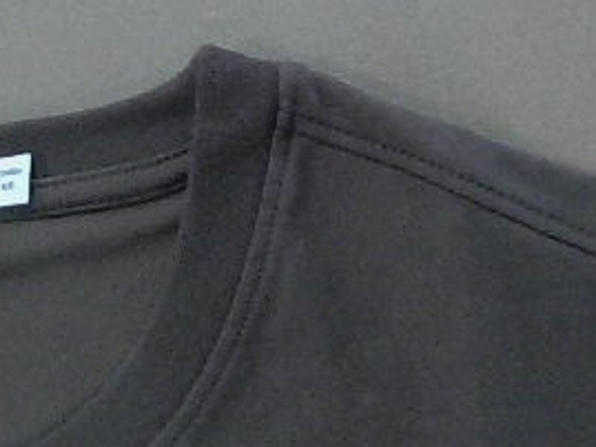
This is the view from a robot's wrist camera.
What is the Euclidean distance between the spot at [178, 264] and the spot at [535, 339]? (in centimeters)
7.9
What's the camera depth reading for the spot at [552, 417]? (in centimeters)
21.5
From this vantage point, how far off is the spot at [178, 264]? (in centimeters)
23.3
